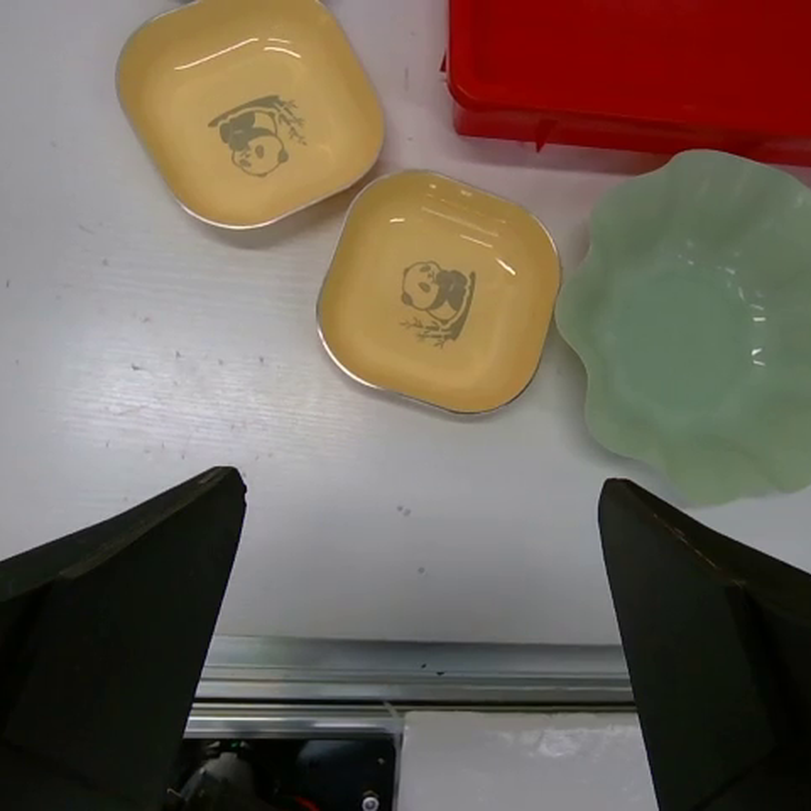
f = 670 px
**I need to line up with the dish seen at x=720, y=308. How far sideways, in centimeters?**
right by 20.5 cm

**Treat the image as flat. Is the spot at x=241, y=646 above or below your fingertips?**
below

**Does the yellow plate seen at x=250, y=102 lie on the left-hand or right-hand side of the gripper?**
left

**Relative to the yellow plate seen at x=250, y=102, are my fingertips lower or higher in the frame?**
lower

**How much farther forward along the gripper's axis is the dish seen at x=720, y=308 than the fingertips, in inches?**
11.2 in

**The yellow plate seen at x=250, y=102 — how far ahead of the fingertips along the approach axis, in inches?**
13.6 in

